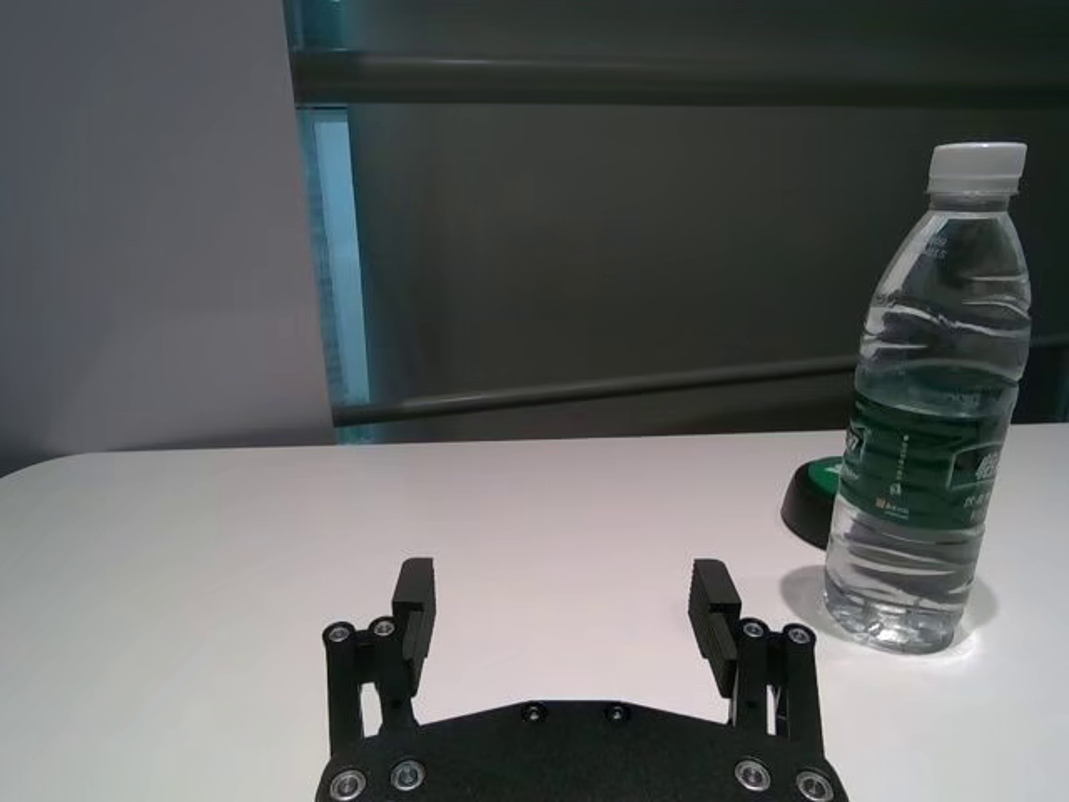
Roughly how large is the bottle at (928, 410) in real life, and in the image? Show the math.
Physical size ≈ 22.1 cm
Edge pixels: (872, 643), (993, 145)
Size in the image = sqrt((993 - 872)^2 + (643 - 145)^2) = 512 px
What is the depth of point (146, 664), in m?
0.302
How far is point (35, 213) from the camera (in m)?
0.464
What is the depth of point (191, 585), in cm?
36.0
